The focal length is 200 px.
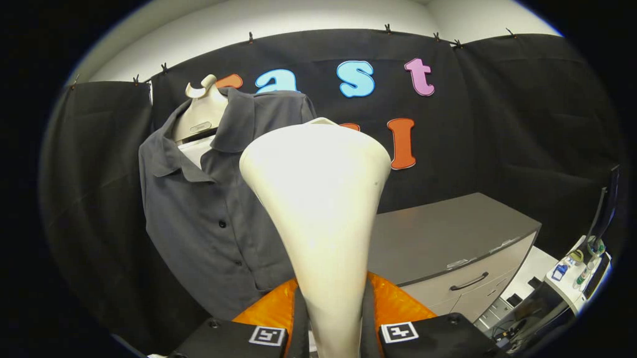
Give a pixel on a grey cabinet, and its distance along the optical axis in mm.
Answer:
(459, 239), 395 mm

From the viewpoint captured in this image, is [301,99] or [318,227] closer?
[318,227]

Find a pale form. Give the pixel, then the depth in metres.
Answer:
[201,114], 0.361 metres

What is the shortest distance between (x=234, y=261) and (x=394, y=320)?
0.389 metres

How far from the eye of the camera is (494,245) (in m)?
0.325

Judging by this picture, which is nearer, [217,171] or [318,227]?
[318,227]

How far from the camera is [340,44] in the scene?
2.903 ft

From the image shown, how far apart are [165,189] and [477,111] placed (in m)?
1.516

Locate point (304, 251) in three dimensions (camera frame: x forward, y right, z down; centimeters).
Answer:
(10.7, -0.8, 4.6)

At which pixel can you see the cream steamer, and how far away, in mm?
[320, 208], 108 mm

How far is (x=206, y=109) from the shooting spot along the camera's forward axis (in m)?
0.361

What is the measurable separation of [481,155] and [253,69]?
4.737 feet

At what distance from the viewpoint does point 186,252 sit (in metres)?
0.356

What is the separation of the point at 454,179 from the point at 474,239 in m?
0.896

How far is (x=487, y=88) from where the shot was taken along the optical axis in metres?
0.778

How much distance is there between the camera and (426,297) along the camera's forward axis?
0.341 metres

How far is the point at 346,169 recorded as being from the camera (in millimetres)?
115

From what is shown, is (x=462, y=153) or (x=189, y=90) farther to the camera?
(x=462, y=153)

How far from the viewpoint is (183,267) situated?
35.6 cm

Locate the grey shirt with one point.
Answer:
(203, 215)

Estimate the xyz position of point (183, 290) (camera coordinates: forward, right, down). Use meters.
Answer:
(0.355, -0.353, 0.312)
